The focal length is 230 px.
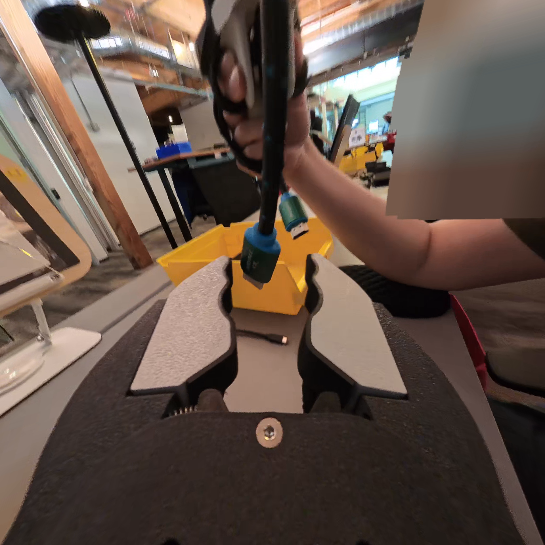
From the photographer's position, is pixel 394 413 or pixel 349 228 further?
pixel 349 228

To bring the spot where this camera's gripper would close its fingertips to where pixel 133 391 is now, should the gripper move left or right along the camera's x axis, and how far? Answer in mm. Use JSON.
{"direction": "left", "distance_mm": 35}

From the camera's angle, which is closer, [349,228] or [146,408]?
[146,408]

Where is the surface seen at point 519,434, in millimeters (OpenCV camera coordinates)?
(319, 210, 295)

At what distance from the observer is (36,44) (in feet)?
6.779

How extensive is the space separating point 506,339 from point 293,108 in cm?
138.7

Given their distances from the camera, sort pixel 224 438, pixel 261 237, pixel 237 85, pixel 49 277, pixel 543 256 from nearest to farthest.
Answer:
pixel 224 438 < pixel 261 237 < pixel 237 85 < pixel 543 256 < pixel 49 277

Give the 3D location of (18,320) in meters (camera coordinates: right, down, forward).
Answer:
(-2.704, 0.508, 2.430)

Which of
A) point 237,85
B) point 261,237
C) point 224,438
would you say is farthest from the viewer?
point 237,85

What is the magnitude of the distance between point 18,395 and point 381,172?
168.1cm

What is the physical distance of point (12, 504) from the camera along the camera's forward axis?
0.697 ft

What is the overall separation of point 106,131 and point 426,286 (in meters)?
5.960

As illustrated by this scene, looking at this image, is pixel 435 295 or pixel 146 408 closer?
pixel 146 408

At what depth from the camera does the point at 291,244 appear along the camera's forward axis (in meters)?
0.525

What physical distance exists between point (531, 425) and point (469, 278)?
21.4 cm

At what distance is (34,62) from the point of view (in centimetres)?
205.9

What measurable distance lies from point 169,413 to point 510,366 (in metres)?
0.481

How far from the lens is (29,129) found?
297.6 cm

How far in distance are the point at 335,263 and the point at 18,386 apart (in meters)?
0.584

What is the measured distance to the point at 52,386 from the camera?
13.47 inches

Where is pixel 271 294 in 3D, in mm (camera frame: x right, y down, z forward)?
(-2, 35, 363)

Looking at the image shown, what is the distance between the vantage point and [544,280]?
50.19 inches

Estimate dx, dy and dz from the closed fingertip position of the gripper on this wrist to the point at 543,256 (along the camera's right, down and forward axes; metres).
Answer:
(0.286, -0.008, 0.097)

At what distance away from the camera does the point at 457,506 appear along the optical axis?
0.040m

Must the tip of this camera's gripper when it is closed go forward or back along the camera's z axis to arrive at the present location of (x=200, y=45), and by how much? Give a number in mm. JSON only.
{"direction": "forward", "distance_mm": 34}

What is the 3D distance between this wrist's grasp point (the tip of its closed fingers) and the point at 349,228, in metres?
0.194

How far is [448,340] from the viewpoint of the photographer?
0.270 metres
